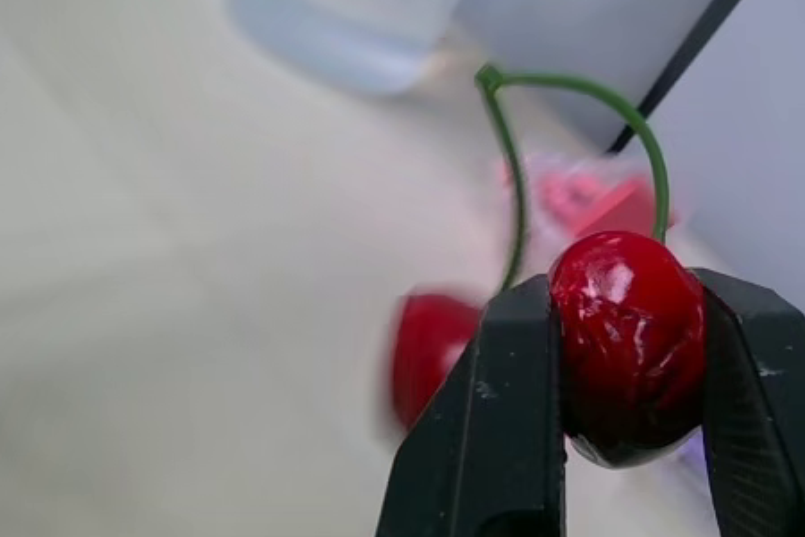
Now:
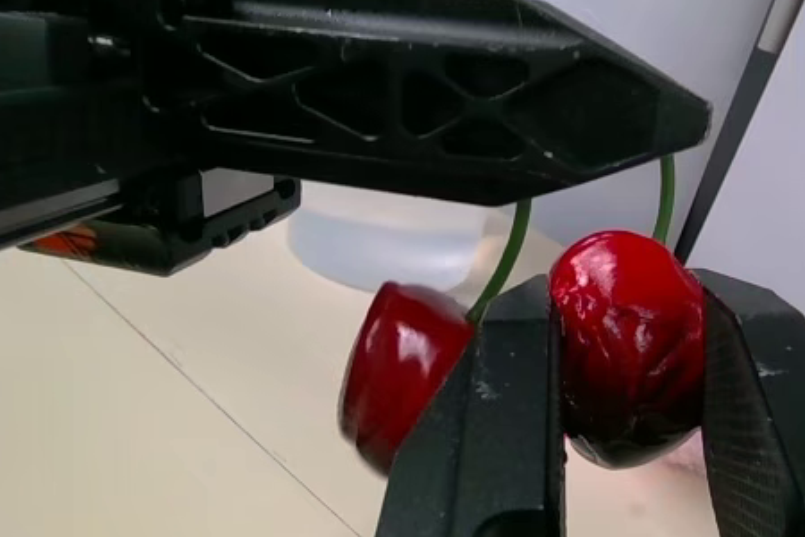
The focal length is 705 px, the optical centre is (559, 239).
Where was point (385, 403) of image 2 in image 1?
moved
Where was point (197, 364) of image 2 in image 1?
[93, 100]
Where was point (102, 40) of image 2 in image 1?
moved
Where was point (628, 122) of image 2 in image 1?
moved
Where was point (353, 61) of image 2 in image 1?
moved
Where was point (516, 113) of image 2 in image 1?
moved
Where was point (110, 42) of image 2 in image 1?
moved
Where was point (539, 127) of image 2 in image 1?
moved
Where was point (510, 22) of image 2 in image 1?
moved
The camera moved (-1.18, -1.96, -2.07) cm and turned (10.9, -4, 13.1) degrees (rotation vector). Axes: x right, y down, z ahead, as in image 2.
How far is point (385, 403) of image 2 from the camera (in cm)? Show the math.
Match in image 1: it moved, so can't triangulate
Depth ≈ 11.2 cm
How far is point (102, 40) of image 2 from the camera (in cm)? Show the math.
Match in image 1: it moved, so can't triangulate
Depth ≈ 9.2 cm
